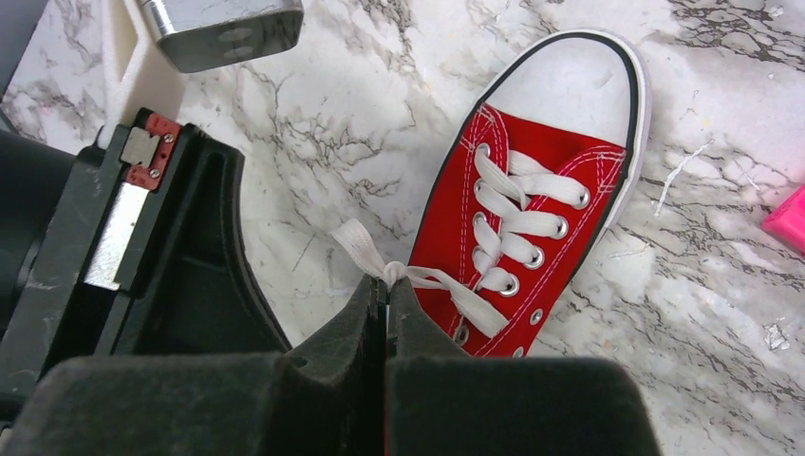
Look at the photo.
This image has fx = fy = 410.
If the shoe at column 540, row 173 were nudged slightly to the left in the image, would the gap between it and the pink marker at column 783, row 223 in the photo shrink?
no
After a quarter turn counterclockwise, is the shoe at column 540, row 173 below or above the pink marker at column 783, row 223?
below
